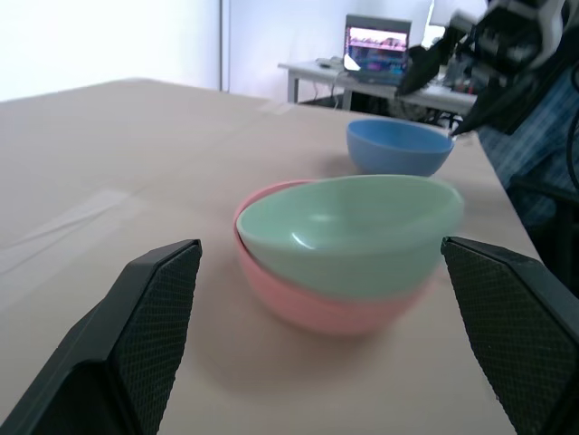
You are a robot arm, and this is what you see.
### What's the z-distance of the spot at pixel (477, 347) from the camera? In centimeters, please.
Around 8.3cm.

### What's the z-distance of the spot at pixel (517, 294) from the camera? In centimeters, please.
Around 7.0cm.

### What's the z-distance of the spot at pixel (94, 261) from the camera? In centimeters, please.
Around 27.4cm.

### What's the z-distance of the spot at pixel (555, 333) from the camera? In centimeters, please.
Around 6.0cm.

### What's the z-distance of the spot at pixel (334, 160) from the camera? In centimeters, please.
Around 48.6cm.

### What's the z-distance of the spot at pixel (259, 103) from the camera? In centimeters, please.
Around 76.6cm.

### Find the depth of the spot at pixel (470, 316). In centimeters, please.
8.6cm or so.

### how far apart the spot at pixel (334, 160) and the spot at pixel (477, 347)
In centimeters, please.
That's roughly 41.8cm.

